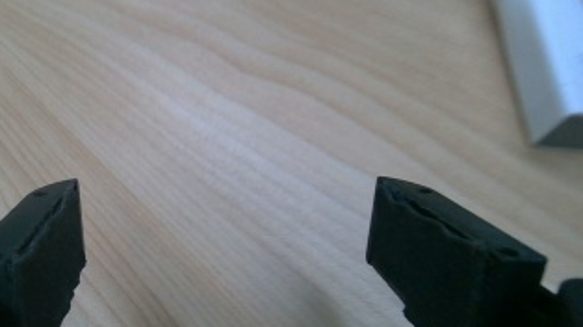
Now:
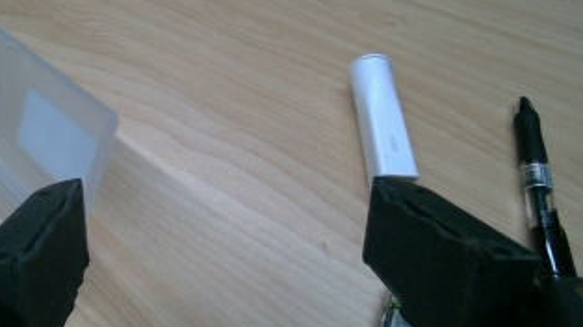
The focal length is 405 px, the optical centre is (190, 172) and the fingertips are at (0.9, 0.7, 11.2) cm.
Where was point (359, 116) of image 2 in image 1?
[506, 29]
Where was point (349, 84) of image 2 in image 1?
out of view
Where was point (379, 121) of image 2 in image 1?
[554, 32]
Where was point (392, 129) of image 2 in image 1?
[580, 42]
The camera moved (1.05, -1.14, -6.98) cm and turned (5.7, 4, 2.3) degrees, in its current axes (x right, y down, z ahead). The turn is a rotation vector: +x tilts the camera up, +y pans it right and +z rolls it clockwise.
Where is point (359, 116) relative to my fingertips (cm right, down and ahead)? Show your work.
In image 1: (506, 29)
Lens distortion: small
Without the rotation = (506, 29) rotated by (-5.7, -4, -2.3) degrees = (450, 68)
Shift in x = 450 - 359 = 91 px
Pixels from centre = 450 - 190 = 260 px
Depth = (focal length * move right - pixels from centre * move ahead) / shift = (405 * 1.05 - 260 * (-6.98)) / 91 = (425.25 - (-1814.8)) / 91 = 2240.05 / 91 = 24.6 cm
Right of the camera = (x - centre x) * depth / focal length = (359 - 190) * 24.6 / 405 = 10.3 cm
Down from the camera = (y - centre y) * depth / focal length = (116 - 172) * 24.6 / 405 = -3.4 cm
From the fingertips = (right, down, depth) - fingertips = (10.3, -3.4, 24.6) - (0.9, 0.7, 11.2) = (9.4, -4.1, 13.4) cm
Is that point where the fingertips would close? no
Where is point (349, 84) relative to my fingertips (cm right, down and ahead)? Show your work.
In image 1: out of view, so can't triangulate
Estimated depth ≈ 27.0 cm
Right of the camera = (x - centre x) * depth / focal length = (349 - 190) * 27.0 / 405 = 10.6 cm
Down from the camera = (y - centre y) * depth / focal length = (84 - 172) * 27.0 / 405 = -5.9 cm
From the fingertips = (right, down, depth) - fingertips = (10.6, -5.9, 27.0) - (0.9, 0.7, 11.2) = (9.7, -6.6, 15.8) cm
Is that point where the fingertips would close? no
